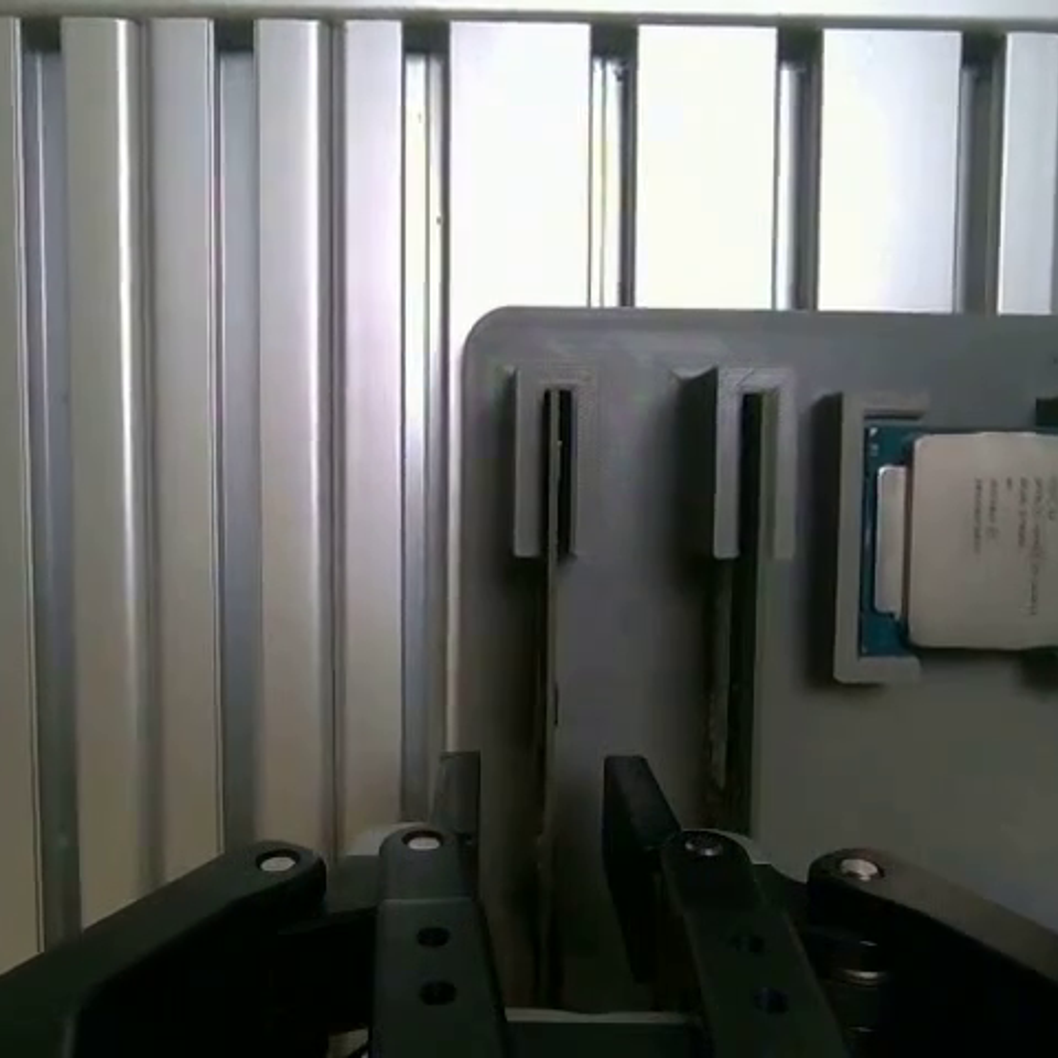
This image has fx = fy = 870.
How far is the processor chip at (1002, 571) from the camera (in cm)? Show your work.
Actual size ≈ 4.2 cm
Edges: (1000, 649), (1006, 433)
Size in pixels = sqrt((1006 - 1000)^2 + (649 - 433)^2) = 216 px
Depth = focal length * actual size / size in pixels = 870 * 4.2 / 216 = 16.9 cm
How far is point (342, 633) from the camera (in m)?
0.187
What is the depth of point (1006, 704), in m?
0.182
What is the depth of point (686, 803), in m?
0.182
